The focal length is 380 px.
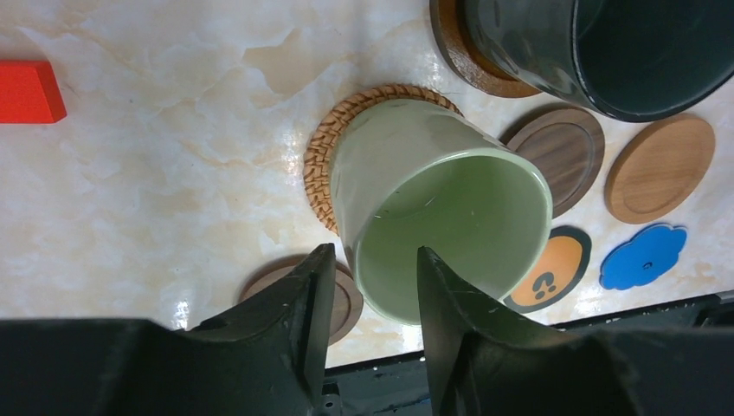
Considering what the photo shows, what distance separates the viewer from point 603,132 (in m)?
0.253

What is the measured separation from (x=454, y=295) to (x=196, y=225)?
0.182 metres

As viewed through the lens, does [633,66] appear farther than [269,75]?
No

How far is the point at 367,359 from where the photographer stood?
322mm

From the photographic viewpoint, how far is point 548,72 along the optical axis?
14.0 centimetres

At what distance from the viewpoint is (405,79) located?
20.9cm

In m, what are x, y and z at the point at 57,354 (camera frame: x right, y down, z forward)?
(-0.027, 0.012, 0.032)

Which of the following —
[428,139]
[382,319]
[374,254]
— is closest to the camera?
[428,139]

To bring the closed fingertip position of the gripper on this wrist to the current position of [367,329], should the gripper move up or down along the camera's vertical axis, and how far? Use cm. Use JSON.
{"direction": "down", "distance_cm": 7.9}

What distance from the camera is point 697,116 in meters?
0.270

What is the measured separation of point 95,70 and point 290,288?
15.6 cm

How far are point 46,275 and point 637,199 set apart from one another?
0.412m

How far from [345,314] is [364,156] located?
0.509 feet

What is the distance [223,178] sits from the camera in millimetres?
212

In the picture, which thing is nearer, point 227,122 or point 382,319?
point 227,122

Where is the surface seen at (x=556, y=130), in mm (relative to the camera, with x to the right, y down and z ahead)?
(120, -51, 244)

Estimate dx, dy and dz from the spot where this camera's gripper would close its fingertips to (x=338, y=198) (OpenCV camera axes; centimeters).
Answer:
(-1.5, -2.3, 1.9)

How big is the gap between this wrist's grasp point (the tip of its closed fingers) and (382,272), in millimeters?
30

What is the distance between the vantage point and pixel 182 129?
7.64 inches

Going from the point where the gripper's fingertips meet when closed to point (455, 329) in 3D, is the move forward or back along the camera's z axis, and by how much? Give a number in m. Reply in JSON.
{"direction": "back", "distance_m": 0.074}

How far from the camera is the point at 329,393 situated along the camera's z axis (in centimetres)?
32.3

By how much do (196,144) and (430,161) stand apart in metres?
0.134

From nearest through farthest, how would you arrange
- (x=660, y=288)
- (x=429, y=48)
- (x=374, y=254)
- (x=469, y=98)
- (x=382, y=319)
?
(x=374, y=254) < (x=429, y=48) < (x=469, y=98) < (x=382, y=319) < (x=660, y=288)

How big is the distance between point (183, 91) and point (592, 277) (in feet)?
1.169

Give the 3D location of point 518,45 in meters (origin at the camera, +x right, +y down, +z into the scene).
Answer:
(0.058, -0.065, 0.148)

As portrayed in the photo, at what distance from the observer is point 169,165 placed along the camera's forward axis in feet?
0.661

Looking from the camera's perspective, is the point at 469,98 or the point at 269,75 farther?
the point at 469,98
